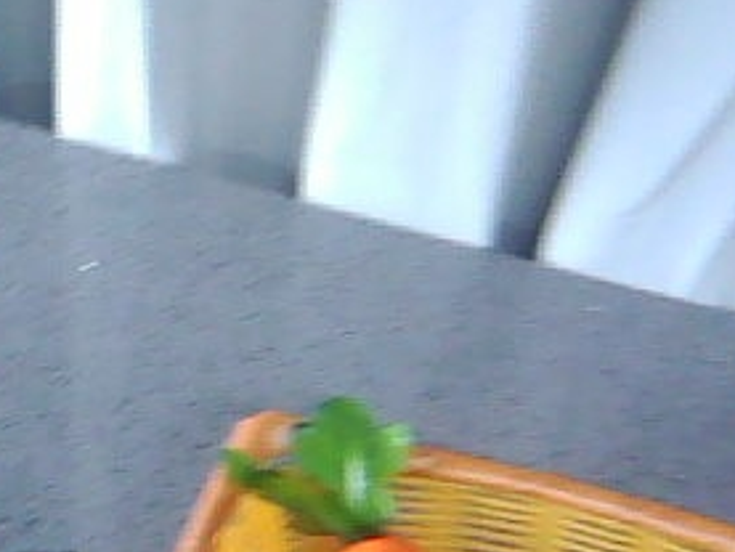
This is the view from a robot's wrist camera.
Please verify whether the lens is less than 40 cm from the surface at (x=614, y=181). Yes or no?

no

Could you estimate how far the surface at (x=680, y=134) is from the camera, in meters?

about 0.60 m

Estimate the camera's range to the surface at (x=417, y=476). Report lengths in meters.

about 0.50 m

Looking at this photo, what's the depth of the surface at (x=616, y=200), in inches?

about 25 in

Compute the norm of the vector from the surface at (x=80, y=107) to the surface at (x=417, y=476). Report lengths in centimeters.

about 29 cm

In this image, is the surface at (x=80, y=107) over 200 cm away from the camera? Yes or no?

no

